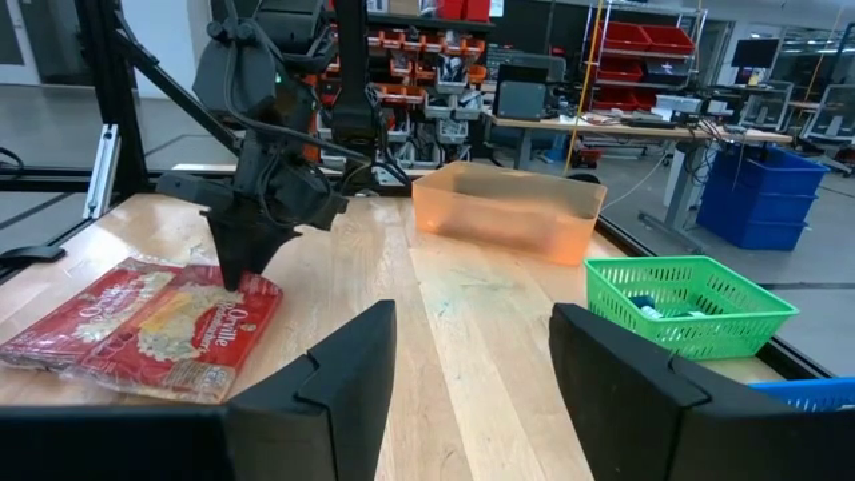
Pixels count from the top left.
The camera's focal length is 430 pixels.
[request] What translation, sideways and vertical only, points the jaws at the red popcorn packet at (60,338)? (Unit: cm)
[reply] 30.6 centimetres left, 13.6 centimetres down
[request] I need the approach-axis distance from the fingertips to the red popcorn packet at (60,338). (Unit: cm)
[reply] 19.6 centimetres
